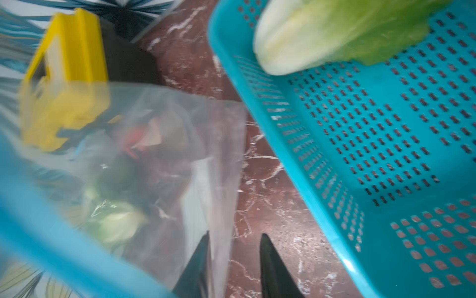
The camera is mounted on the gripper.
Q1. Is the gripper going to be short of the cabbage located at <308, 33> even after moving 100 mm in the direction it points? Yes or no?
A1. yes

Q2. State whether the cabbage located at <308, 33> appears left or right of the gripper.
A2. Horizontally, the cabbage located at <308, 33> is offset from the gripper to the right.

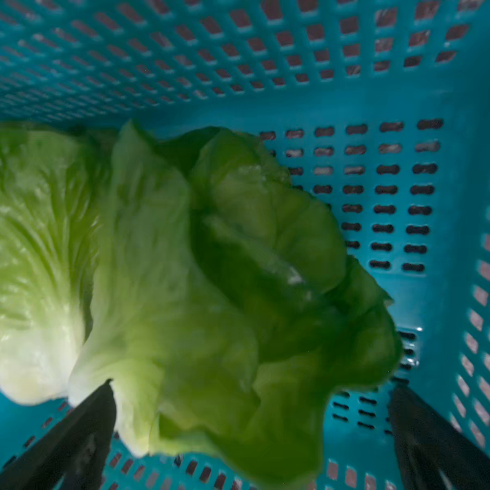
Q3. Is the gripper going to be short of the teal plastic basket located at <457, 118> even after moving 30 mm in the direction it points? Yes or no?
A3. yes

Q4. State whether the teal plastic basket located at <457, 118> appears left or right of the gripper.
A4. Horizontally, the teal plastic basket located at <457, 118> is offset from the gripper to the right.

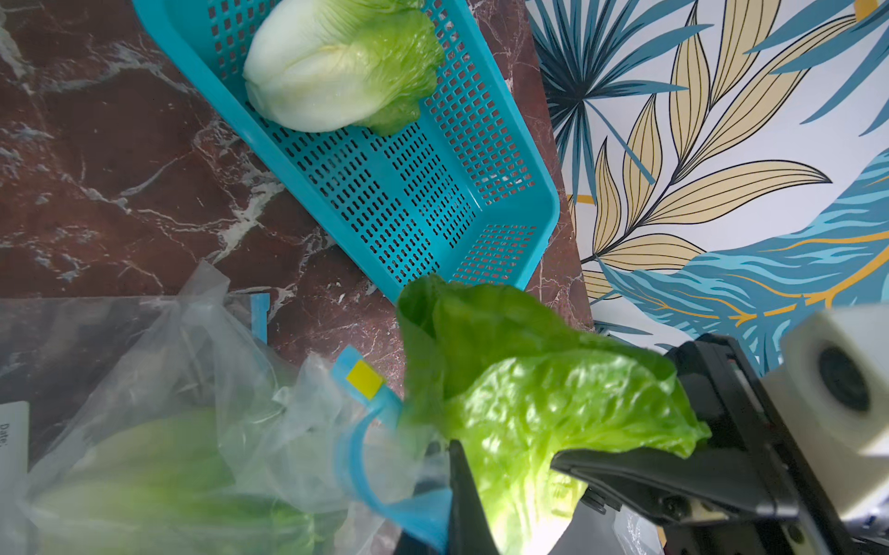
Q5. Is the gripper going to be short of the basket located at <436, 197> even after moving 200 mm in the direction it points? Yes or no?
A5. yes

